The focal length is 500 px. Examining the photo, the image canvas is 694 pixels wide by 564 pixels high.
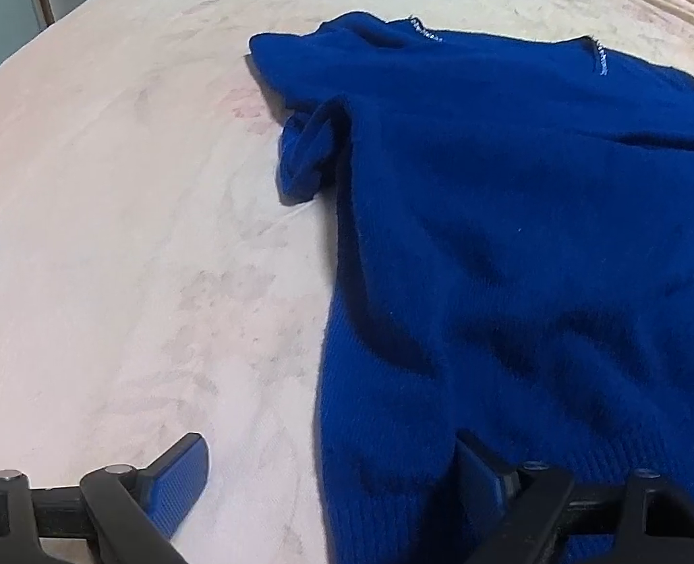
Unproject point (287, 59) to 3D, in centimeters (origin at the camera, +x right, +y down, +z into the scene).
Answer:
(-4.0, -15.7, 32.8)

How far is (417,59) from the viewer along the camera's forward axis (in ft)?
1.06

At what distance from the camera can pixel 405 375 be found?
0.16m

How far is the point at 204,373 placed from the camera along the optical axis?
0.577 feet

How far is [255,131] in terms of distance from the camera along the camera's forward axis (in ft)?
0.95

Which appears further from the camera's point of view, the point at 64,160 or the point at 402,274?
the point at 64,160

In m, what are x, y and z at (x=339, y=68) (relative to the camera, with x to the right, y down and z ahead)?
(-0.004, -0.138, 0.306)

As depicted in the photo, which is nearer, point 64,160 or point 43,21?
point 64,160

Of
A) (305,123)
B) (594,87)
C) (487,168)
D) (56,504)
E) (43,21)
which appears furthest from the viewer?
(43,21)

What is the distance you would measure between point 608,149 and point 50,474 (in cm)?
30.2

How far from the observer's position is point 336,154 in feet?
0.79

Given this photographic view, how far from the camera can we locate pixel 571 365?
16.1 cm

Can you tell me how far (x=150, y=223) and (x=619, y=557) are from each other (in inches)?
9.09

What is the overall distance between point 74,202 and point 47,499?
20.4cm

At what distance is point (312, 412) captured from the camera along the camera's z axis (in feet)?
0.55

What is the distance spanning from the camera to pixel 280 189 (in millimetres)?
249

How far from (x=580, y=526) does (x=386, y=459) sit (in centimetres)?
6.2

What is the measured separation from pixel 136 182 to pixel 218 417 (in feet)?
0.50

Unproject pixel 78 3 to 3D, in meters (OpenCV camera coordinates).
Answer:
(-0.830, -0.902, 1.250)

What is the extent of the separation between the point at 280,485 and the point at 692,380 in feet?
0.51

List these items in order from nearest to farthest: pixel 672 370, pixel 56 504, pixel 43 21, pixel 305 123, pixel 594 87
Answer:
pixel 56 504 → pixel 672 370 → pixel 305 123 → pixel 594 87 → pixel 43 21

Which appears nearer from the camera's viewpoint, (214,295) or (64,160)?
(214,295)

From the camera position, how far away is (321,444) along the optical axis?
0.15m
